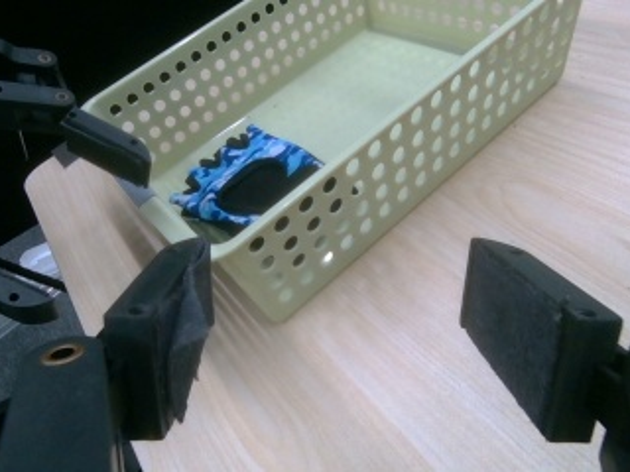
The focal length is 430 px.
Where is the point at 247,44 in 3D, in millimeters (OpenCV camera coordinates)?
(-57, -160, 354)

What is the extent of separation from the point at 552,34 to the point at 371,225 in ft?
0.526

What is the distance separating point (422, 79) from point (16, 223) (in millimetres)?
1487

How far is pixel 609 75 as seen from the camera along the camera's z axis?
0.984 ft

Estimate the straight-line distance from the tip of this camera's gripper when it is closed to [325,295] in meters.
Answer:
0.141

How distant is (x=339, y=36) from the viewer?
40.7 centimetres

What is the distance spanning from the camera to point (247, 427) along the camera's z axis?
0.709 feet

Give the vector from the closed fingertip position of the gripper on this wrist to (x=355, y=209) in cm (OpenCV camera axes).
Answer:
(1.7, -2.1, 11.5)

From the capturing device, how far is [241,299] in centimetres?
26.5

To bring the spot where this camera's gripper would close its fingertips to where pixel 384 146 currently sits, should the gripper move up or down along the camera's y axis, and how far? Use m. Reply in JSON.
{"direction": "up", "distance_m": 0.051}

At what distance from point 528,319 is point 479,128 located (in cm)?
21.5

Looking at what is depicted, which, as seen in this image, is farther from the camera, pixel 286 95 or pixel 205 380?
pixel 286 95

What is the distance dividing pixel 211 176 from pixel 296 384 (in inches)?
6.45

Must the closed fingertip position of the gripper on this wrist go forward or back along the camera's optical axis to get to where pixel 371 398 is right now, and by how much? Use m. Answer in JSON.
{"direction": "forward", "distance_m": 0.097}

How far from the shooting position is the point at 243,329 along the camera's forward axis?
252 millimetres

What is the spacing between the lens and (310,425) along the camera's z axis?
209mm

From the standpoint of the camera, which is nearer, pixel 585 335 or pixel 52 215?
pixel 585 335

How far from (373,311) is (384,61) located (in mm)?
243

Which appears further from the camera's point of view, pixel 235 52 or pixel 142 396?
pixel 235 52

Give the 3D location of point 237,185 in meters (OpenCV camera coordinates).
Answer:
(-0.053, -0.034, 0.291)

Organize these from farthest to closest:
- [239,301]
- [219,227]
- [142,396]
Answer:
[219,227]
[239,301]
[142,396]

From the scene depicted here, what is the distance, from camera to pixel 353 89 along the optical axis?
368mm

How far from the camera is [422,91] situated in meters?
0.209

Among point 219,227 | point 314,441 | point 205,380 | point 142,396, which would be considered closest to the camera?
point 142,396

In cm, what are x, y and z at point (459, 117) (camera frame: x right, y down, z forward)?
(8.1, -6.7, 24.4)

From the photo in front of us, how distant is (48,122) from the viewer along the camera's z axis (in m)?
0.179

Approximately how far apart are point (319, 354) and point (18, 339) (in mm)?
1304
